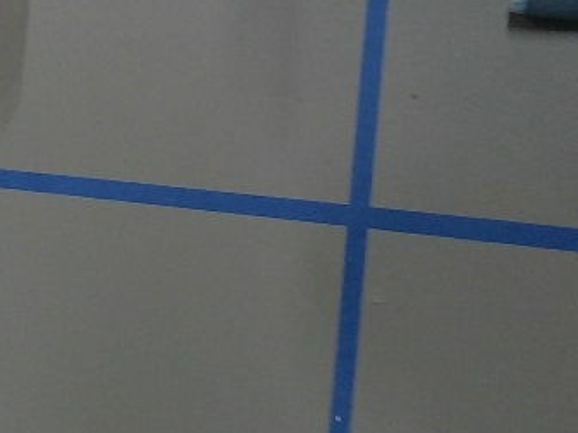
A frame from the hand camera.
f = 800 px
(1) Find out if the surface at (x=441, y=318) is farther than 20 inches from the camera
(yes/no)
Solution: no
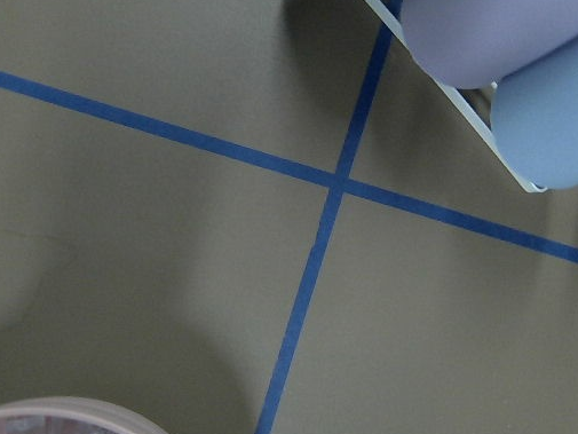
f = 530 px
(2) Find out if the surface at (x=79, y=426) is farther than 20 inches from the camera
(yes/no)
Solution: no
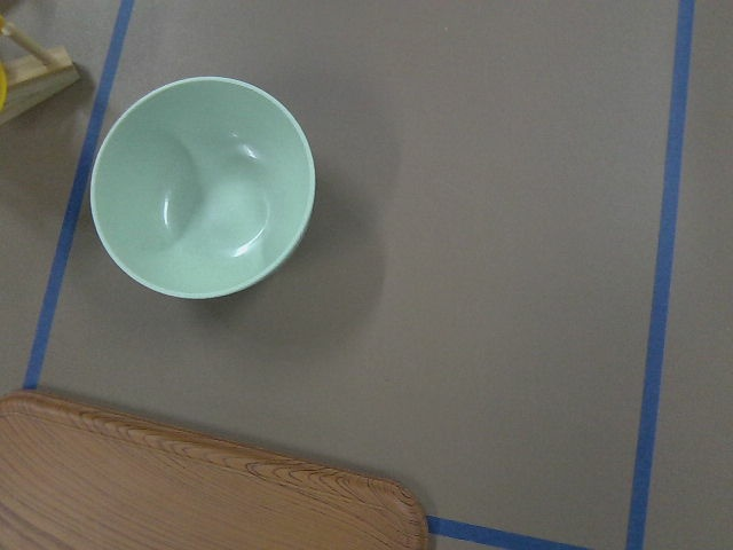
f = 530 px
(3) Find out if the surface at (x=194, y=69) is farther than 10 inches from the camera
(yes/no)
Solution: yes
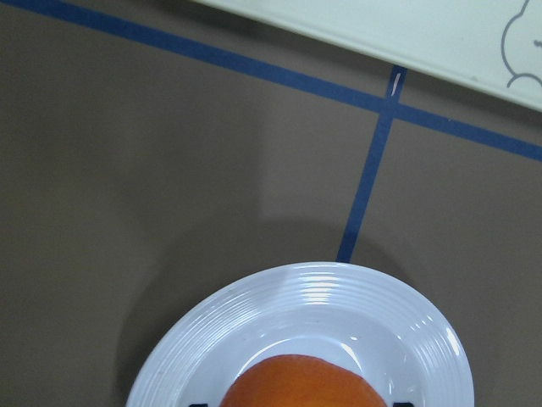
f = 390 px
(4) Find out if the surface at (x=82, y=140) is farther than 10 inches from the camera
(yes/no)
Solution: no
